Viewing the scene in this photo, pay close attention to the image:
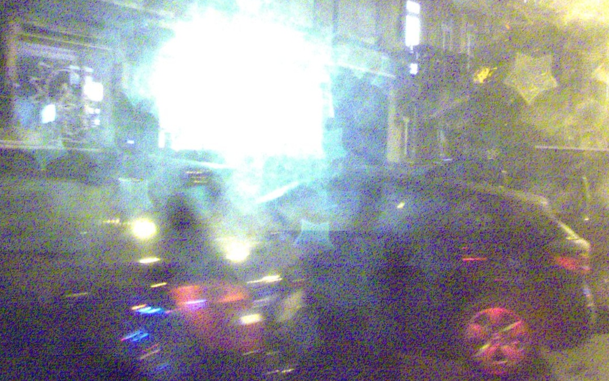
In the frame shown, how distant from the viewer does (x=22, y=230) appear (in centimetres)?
251

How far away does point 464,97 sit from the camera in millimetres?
19659

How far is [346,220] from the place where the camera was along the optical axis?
4.69 metres

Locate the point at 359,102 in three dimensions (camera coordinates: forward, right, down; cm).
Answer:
(1857, 173, -274)

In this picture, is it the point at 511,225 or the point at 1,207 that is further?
the point at 511,225

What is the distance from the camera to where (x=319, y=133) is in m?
17.0

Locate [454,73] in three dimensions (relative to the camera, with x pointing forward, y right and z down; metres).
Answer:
(22.32, 5.67, -4.29)

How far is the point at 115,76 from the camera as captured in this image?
11.8 m

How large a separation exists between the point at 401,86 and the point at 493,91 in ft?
9.58

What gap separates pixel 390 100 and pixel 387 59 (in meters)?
1.31

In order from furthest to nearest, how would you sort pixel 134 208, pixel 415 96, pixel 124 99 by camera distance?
1. pixel 415 96
2. pixel 124 99
3. pixel 134 208

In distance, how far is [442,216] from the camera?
15.0 ft

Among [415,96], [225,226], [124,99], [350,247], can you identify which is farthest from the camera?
[415,96]

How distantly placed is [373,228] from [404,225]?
0.83 ft

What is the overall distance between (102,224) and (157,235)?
143cm

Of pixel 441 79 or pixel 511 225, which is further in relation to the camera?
pixel 441 79

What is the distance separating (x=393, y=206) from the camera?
15.5ft

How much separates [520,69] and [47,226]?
1780 centimetres

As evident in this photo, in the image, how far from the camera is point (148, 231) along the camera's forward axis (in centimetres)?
372

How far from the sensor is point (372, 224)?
465 cm

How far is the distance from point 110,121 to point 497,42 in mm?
13331

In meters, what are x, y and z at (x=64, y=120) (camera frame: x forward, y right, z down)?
(11.04, -4.91, -1.38)

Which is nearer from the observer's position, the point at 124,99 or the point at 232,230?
the point at 232,230
